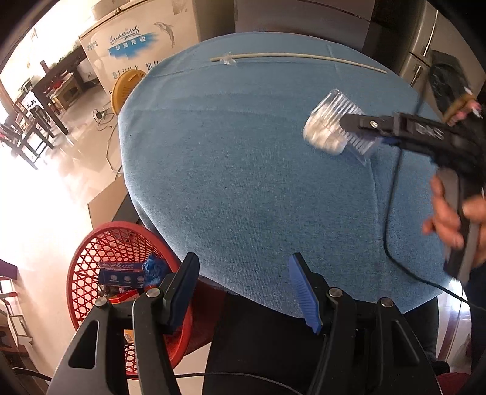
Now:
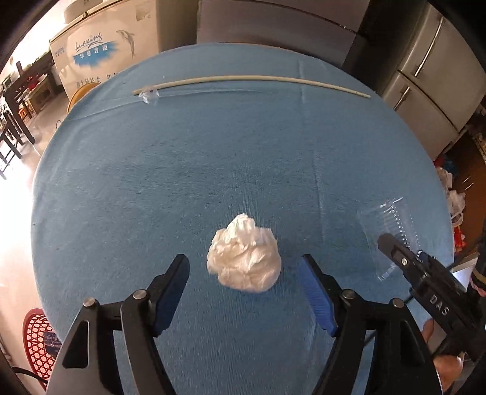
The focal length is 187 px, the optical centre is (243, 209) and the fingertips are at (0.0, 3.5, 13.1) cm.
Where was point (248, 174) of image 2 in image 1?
[313, 101]
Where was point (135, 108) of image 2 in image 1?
[217, 68]
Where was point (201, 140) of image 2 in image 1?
[275, 85]
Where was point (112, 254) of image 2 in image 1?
[231, 134]
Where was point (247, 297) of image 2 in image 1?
[327, 157]
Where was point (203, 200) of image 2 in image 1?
[291, 110]
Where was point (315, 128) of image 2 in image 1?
[348, 85]
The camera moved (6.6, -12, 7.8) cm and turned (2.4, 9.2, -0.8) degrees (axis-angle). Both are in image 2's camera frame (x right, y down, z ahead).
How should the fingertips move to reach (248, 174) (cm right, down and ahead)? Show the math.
In image 1: (313, 101)
Lens distortion: too large to triangulate
Estimated depth ~ 18.2 cm
Right of the camera = (x - centre x) * depth / focal length = (248 - 243) * 18.2 / 187 = 0.5 cm
Down from the camera = (y - centre y) * depth / focal length = (174 - 209) * 18.2 / 187 = -3.4 cm
Offset = (right, down, depth) - fingertips = (0.5, -3.4, 18.2) - (0.0, 3.5, 13.1) = (0.5, -6.9, 5.1) cm
Between the fingers? no
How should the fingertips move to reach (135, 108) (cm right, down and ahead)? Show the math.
In image 1: (217, 68)
Lens distortion: too large to triangulate
Estimated depth ~ 21.2 cm
Right of the camera ~ -15.9 cm
Down from the camera ~ -15.0 cm
Offset = (right, down, depth) - fingertips = (-15.9, -15.0, 21.2) - (0.0, 3.5, 13.1) = (-15.9, -18.5, 8.1) cm
Between the fingers? no
